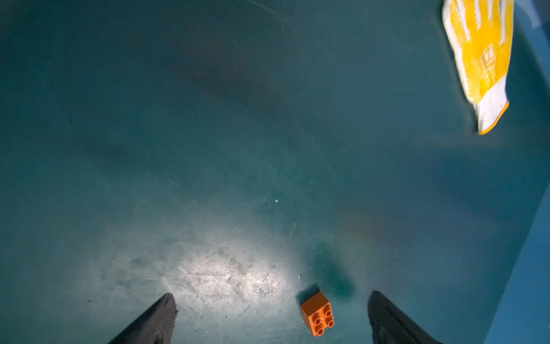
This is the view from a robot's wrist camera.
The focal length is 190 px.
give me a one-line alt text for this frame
A small orange toy brick sits between dark gripper tips on a dark green surface, with a yellow and white glove at the upper right.

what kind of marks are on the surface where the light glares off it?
fine scratches and scuffs

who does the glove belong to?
can't tell from the photo

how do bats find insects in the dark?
Most insect-eating bats use echolocation, making calls and listening for the echoes.

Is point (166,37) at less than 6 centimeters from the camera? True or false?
False.

